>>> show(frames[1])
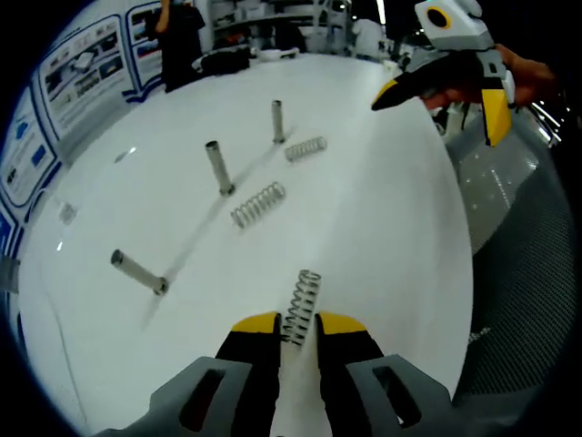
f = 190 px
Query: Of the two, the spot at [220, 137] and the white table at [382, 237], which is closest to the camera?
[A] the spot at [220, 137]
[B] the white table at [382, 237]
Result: B
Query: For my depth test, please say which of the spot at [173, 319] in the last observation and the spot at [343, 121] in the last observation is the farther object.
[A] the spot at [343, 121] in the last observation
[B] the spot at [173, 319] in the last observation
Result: A
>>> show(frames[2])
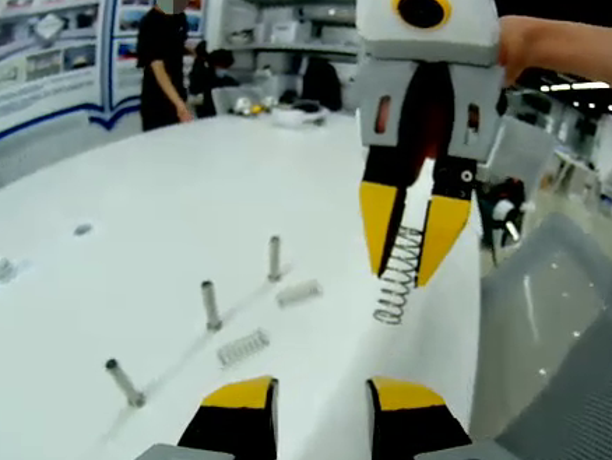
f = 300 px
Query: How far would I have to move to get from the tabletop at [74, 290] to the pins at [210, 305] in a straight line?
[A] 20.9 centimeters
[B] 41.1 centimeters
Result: A
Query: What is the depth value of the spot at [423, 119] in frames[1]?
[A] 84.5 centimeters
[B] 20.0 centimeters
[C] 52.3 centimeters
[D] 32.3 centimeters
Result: D
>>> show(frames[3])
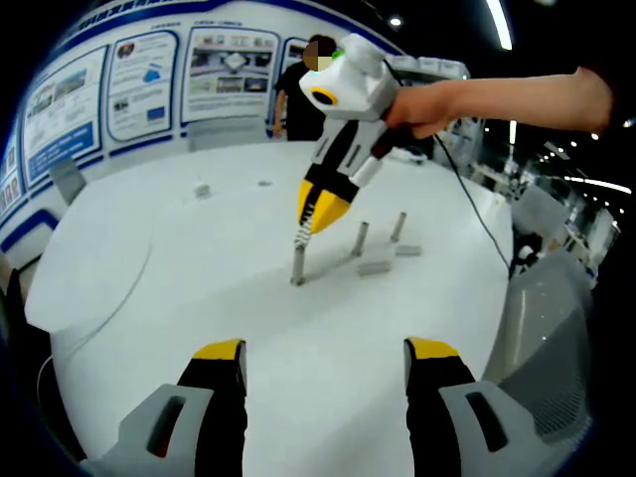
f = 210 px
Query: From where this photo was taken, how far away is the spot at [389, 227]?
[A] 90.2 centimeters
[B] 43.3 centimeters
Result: B
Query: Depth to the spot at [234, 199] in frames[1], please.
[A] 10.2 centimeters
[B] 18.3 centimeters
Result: B
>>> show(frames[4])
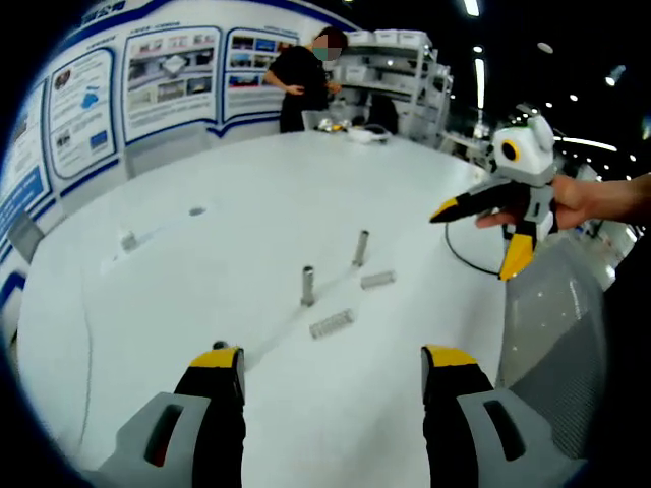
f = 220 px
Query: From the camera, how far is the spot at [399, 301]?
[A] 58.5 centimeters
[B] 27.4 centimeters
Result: B
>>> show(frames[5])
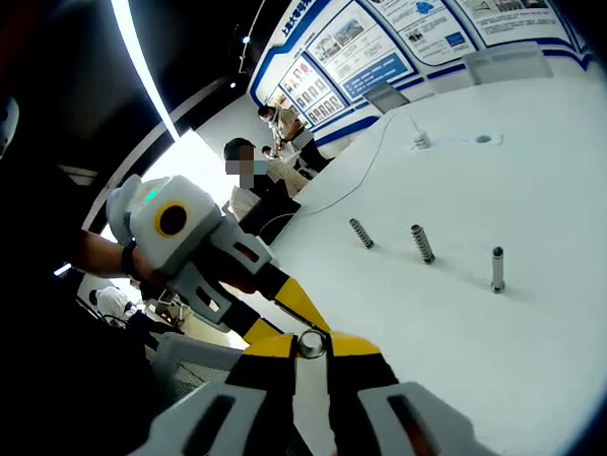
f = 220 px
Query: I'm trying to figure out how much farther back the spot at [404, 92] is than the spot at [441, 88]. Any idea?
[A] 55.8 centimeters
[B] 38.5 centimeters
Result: B
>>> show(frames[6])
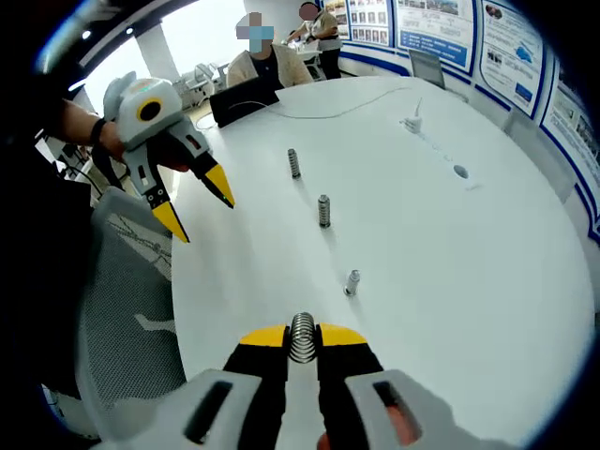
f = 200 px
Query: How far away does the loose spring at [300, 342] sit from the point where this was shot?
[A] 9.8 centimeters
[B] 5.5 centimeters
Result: A
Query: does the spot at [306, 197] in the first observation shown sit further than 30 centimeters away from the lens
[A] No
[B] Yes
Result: A
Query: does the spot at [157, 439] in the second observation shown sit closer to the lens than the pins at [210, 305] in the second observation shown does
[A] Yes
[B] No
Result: A
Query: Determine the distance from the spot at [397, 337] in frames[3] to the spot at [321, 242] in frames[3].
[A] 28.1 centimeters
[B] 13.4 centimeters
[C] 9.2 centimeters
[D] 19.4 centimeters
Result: D
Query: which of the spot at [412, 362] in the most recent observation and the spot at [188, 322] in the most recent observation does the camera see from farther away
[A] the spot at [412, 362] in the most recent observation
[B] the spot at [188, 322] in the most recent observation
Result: B
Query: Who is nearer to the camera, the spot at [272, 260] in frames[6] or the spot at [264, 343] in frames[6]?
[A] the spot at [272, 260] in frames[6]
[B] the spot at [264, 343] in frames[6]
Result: B
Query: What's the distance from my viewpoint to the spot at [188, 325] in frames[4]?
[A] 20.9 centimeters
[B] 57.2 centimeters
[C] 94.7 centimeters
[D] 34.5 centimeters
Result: A
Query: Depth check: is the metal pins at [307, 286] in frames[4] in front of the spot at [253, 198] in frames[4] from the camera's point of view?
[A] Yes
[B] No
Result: A
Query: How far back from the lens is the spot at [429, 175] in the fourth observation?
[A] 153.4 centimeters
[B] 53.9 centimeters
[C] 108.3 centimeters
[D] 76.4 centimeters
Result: D
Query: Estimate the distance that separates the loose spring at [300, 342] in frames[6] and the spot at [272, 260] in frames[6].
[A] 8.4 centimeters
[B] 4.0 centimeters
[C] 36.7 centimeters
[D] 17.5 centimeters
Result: D
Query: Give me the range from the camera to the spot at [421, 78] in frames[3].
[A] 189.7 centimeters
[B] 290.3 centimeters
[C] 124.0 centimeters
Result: A
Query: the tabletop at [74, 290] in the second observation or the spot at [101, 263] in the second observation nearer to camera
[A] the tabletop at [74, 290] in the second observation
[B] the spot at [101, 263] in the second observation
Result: A
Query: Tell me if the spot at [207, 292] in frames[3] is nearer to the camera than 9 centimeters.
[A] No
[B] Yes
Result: A
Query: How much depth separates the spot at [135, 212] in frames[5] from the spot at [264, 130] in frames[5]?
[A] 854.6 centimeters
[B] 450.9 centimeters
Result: B
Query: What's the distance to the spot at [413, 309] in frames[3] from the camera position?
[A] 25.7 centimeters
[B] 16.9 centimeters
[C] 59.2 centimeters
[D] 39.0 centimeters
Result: A
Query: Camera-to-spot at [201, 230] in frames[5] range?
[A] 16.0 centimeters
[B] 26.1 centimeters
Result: A
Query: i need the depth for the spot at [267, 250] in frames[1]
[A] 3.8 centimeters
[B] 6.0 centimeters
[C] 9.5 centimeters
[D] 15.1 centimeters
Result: D
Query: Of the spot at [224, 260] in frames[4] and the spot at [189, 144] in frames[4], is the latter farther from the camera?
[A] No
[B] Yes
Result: B
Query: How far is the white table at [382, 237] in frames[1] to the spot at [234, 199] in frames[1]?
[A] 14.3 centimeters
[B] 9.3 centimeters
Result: A
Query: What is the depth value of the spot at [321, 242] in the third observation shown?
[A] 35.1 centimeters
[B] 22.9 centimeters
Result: A
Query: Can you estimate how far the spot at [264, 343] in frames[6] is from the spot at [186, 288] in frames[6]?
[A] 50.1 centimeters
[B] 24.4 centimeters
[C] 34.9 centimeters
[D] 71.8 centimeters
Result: B
